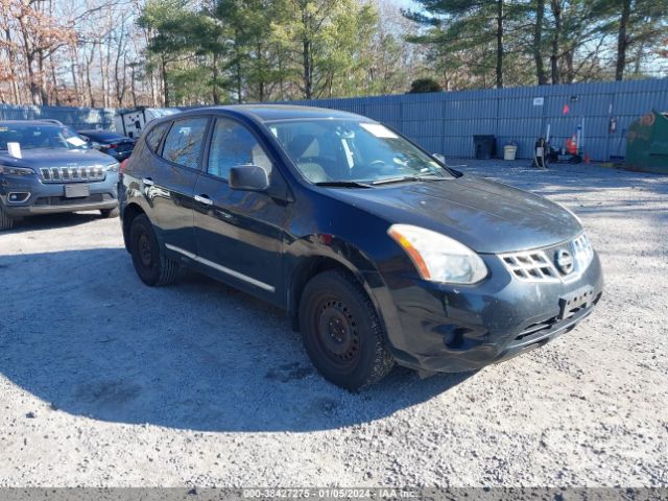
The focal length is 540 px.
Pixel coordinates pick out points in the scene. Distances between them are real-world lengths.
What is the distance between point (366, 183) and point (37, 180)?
6200 mm

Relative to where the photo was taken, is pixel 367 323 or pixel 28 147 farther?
pixel 28 147

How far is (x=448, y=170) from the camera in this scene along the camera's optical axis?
4.53 m

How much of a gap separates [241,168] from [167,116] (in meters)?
2.17

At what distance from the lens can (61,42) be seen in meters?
33.1

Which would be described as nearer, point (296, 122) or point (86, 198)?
point (296, 122)

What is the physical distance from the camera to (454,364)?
2.88 metres

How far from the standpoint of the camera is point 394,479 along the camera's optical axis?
8.35 ft

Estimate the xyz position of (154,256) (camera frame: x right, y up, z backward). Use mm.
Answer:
(-1742, -56, -5238)

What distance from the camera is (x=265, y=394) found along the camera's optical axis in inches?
131

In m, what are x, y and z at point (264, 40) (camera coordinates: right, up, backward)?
(-4.48, 13.57, -34.72)

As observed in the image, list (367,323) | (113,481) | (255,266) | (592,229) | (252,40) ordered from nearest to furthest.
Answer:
(113,481) → (367,323) → (255,266) → (592,229) → (252,40)

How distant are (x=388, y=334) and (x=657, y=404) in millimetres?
1633

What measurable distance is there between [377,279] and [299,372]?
1.04 metres

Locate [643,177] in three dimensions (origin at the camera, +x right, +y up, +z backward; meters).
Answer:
(7.43, 1.74, -12.91)

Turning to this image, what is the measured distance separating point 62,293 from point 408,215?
387 cm

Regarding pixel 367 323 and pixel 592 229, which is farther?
pixel 592 229

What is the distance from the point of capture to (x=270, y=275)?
370 cm

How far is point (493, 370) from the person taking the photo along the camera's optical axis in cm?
358

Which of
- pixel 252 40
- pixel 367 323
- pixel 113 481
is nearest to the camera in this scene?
pixel 113 481

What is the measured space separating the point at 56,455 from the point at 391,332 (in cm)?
185

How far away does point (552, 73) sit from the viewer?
28562mm

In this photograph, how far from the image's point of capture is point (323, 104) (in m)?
25.0
